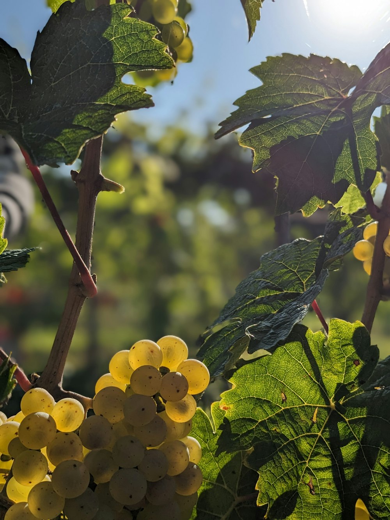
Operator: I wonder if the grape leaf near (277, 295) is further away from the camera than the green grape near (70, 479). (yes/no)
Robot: Yes
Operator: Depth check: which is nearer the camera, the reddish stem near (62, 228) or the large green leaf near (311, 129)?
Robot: The reddish stem, it seems.
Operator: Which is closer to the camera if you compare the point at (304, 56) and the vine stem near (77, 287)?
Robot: I'd say the vine stem near (77, 287).
